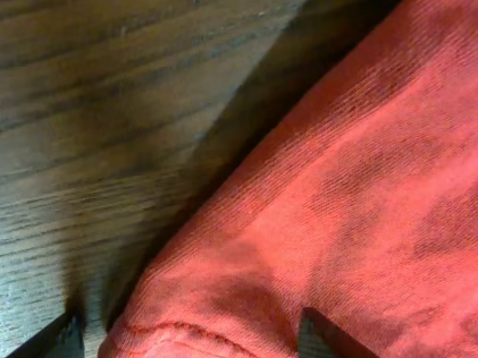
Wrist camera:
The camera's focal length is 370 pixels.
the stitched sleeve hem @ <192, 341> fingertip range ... 0.4 cm
